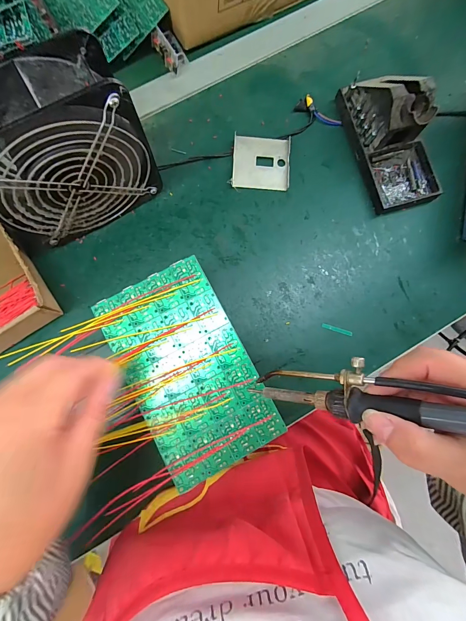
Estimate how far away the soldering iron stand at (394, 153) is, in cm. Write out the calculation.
Edge pixels: (387, 75), (387, 213)
Actual size ~ 15.5 cm
Size in pixels = 213 - 75 = 138 px
Focal length ~ 300 px
Distance from the camera = focal length * actual size / size in pixels = 300 * 15.5 / 138 = 33.7 cm
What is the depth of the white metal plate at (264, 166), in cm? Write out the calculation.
Edge pixels: (232, 162), (289, 162)
Actual size ~ 6.8 cm
Size in pixels = 289 - 232 = 57 px
Distance from the camera = focal length * actual size / size in pixels = 300 * 6.8 / 57 = 35.8 cm
